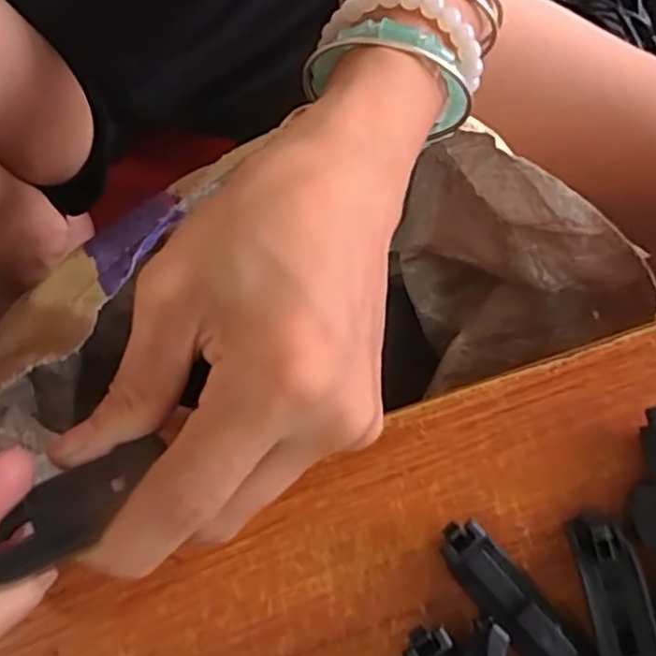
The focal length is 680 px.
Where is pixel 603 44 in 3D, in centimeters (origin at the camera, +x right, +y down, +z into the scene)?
(16.0, -16.6, 39.4)

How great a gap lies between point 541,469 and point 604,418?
0.030 m

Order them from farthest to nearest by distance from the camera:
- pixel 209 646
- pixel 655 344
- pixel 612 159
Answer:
pixel 612 159 > pixel 655 344 > pixel 209 646

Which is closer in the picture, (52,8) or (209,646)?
(209,646)

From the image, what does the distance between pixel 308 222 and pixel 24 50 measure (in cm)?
20.4

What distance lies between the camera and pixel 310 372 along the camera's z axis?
5.84 inches

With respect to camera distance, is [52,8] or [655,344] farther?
[52,8]

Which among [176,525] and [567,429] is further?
[567,429]

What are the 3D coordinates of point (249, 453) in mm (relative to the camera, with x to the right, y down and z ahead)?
(-18, 28, 153)

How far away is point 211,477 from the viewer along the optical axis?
154 millimetres

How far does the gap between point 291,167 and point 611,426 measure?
158 millimetres

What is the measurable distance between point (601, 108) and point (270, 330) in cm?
33.3

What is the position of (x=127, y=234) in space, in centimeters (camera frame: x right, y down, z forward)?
(-9.2, -4.3, 30.0)

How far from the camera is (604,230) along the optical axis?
0.297 meters

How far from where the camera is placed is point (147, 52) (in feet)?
1.158

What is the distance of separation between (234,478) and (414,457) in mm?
107

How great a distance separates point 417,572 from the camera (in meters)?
0.242

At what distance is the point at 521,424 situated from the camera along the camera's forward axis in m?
0.252

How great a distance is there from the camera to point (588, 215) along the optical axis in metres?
0.294

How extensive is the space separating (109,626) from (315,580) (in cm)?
7.2

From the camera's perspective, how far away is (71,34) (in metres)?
0.334

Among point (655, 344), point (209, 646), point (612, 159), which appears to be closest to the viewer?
point (209, 646)

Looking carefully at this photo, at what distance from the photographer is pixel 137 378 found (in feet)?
0.560
